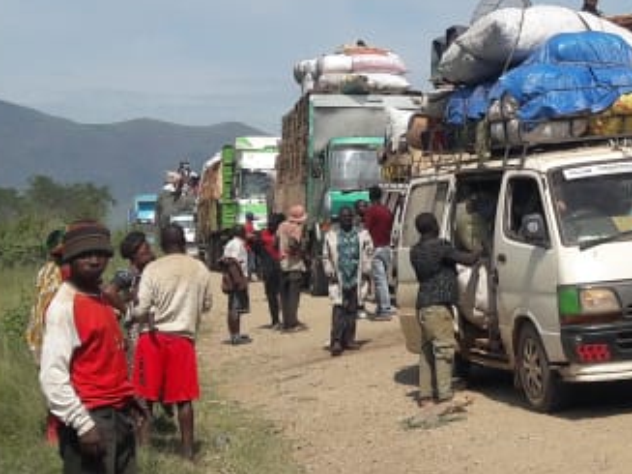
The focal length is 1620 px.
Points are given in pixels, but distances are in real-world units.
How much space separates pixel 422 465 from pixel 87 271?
4.14 metres

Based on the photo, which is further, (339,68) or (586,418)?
(339,68)

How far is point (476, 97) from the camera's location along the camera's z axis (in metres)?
15.6

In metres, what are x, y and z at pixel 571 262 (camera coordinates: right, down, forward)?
(1.76, 0.18, 11.18)

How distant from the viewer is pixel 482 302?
13101mm

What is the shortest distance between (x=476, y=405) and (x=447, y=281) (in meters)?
1.01

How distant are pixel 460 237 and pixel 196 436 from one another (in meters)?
2.92

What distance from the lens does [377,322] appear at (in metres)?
22.1

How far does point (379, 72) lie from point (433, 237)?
59.7 ft

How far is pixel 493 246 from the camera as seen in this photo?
12.6 metres

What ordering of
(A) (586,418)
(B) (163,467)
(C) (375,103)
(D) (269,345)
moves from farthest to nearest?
(C) (375,103) > (D) (269,345) > (A) (586,418) > (B) (163,467)

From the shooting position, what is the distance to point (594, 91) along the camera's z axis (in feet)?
42.8

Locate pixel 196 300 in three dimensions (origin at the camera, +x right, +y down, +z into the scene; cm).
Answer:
(-76, 41, 1095)

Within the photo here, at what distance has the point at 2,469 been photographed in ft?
32.3

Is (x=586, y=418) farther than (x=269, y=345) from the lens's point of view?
No

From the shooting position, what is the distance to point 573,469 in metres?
9.50

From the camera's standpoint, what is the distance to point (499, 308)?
12628mm

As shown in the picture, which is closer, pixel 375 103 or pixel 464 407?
pixel 464 407

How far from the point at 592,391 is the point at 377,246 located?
7740 mm

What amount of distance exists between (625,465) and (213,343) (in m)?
13.1

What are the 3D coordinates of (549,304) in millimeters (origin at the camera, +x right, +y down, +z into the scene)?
(1645, 482, 11385)

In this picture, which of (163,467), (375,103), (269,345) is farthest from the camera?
(375,103)

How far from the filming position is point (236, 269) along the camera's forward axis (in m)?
21.7
